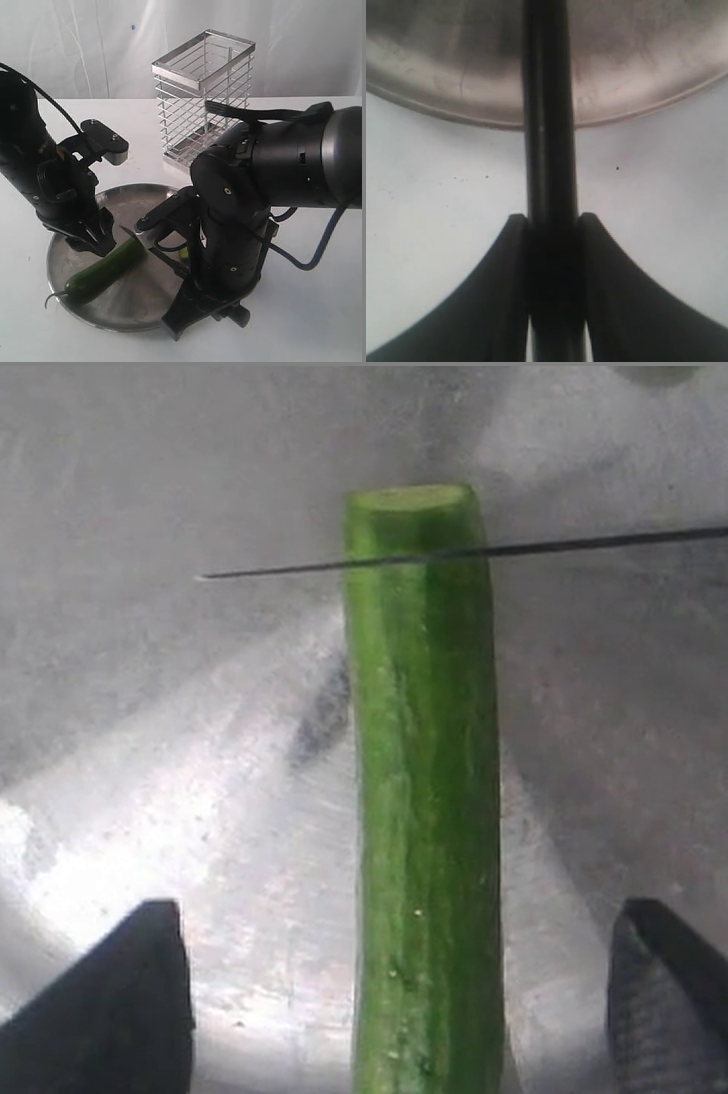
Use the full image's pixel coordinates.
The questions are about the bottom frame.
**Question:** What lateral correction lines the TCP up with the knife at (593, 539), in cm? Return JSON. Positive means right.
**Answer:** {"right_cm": 3.9}

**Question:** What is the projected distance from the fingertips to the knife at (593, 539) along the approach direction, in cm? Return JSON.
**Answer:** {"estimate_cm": 9.3}

